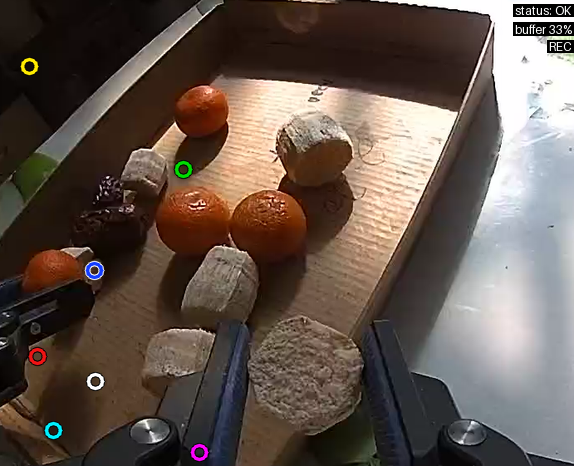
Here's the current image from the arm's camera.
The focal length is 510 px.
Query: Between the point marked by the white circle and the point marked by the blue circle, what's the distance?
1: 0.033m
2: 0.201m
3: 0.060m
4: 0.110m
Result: 3
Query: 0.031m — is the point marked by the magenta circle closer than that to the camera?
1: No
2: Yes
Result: 1
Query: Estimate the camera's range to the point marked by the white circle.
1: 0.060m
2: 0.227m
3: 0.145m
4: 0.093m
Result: 2
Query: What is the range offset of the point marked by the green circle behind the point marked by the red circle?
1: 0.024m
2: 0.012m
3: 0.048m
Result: 3
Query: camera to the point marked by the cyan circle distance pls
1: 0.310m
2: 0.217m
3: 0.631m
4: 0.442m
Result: 2
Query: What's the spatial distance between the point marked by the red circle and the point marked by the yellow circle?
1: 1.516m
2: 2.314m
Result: 1
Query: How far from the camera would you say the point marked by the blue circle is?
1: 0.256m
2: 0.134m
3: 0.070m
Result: 1
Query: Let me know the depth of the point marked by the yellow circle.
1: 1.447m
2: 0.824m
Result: 1
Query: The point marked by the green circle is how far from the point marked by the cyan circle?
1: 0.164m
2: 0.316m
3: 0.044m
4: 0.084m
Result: 1
